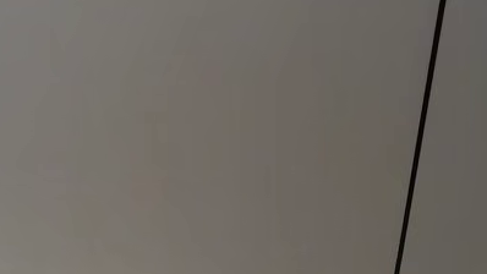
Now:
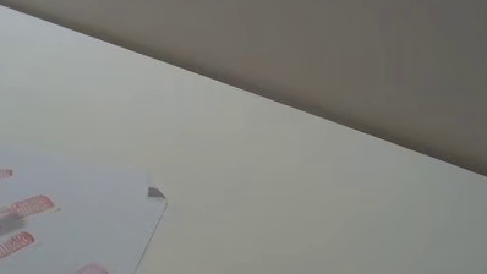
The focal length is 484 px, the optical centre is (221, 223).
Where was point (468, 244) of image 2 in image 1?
out of view
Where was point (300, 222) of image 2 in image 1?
out of view
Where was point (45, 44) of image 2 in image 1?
out of view
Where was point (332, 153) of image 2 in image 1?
out of view
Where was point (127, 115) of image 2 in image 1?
out of view
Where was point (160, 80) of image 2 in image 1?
out of view
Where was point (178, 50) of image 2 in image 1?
out of view
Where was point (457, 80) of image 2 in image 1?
out of view
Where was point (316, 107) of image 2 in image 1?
out of view
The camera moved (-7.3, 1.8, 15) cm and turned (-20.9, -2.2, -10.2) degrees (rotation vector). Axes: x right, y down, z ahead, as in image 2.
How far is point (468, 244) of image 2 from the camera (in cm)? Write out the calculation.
In image 1: out of view, so can't triangulate
Depth by eye ≈ 28.9 cm
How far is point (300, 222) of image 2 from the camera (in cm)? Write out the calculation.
In image 1: out of view, so can't triangulate
Depth by eye ≈ 28.7 cm
